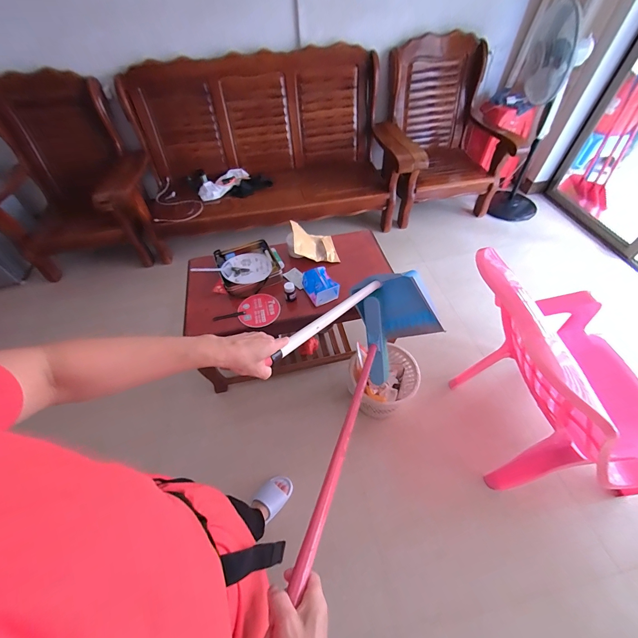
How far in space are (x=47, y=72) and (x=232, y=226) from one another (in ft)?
3.963

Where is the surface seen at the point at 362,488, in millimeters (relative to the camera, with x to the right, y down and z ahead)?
(160, 619, 1090)

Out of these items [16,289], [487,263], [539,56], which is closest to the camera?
[487,263]

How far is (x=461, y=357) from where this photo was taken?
57.90 inches

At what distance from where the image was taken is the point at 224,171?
6.522ft

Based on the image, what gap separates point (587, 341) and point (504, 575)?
87.2cm

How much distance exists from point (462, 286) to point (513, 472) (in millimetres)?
949

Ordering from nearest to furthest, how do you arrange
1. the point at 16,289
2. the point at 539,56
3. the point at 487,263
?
the point at 487,263
the point at 539,56
the point at 16,289

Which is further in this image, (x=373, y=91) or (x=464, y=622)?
(x=373, y=91)

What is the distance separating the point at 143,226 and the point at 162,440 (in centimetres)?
128.7

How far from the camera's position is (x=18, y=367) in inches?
11.92

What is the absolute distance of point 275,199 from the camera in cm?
186.2

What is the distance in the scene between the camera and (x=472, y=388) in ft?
4.361

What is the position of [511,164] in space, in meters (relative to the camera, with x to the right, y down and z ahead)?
(1.322, -1.061, 2.048)

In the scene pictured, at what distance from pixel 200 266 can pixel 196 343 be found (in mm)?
891

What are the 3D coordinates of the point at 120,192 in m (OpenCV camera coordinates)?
(-1.083, -0.692, 1.625)

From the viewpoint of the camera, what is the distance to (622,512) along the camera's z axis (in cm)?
108.5

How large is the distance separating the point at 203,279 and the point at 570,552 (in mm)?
1628

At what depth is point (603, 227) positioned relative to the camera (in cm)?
195.1

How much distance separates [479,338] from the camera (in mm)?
1487

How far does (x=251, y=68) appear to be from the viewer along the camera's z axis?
169.4cm

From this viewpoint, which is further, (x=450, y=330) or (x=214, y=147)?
(x=214, y=147)
